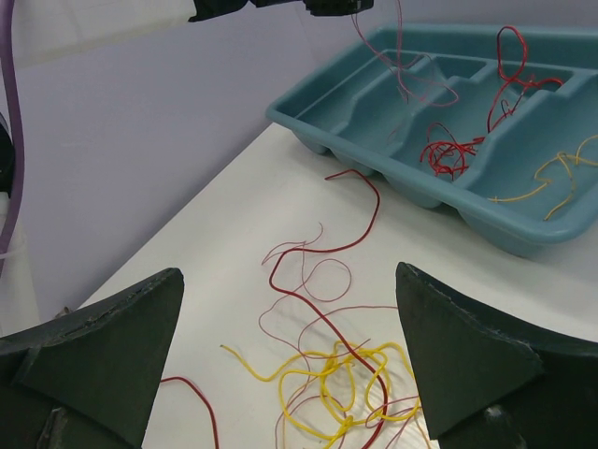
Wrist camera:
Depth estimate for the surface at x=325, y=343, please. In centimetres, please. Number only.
40.1
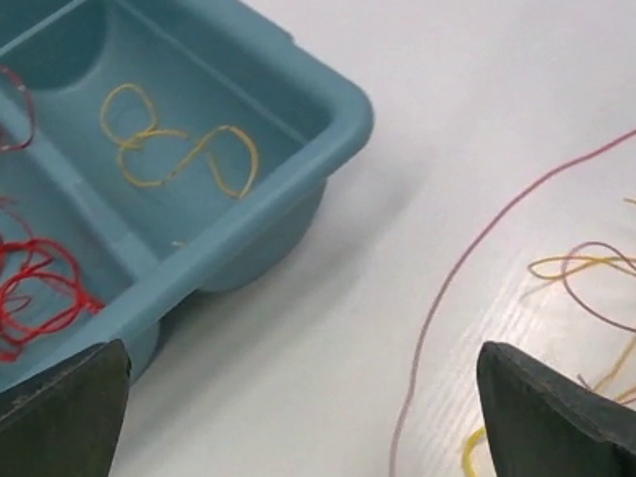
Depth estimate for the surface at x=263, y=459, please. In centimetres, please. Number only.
32.6
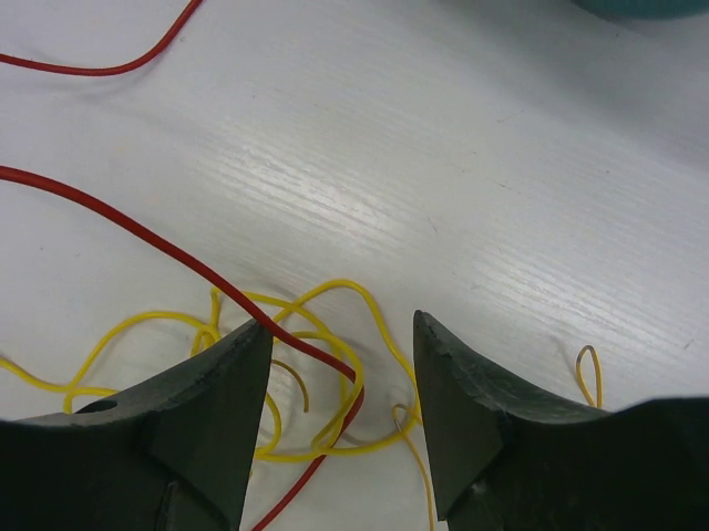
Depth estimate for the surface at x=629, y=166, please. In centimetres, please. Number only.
17.8
